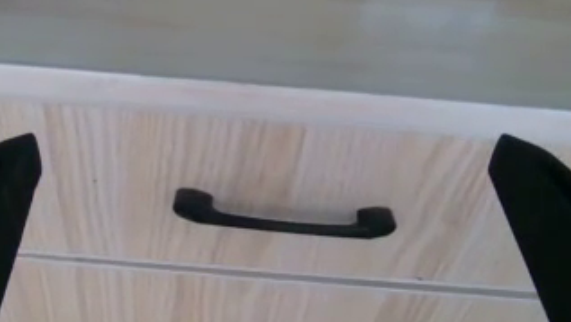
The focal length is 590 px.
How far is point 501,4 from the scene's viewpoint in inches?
15.98

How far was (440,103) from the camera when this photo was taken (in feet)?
1.01

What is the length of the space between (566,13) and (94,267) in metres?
0.35

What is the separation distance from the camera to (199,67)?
0.987 feet

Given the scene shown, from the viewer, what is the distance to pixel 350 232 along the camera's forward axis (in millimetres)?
348

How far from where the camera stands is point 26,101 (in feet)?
0.97

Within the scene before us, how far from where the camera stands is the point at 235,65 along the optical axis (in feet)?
1.00

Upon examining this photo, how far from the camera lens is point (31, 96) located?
293 millimetres

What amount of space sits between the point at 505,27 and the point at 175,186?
0.22 metres

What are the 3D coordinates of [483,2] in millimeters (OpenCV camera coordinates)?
(130, -102, 405)

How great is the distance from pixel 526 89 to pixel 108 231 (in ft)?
0.83

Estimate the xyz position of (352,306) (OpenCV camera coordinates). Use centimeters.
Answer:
(4.8, 10.4, 42.0)

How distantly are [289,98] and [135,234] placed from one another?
139 millimetres

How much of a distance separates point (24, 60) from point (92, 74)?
0.04 m

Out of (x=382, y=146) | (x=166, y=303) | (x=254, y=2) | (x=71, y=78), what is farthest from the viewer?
(x=166, y=303)

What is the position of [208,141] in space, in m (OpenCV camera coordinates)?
(-0.041, -0.010, 0.320)

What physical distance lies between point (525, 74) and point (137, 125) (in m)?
0.21

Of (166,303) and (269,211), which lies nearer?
(269,211)

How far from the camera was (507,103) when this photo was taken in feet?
1.03

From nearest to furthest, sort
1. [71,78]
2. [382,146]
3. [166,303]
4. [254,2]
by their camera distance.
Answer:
[71,78]
[382,146]
[254,2]
[166,303]

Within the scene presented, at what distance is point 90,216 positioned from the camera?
0.35m

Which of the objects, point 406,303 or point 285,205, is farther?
point 406,303
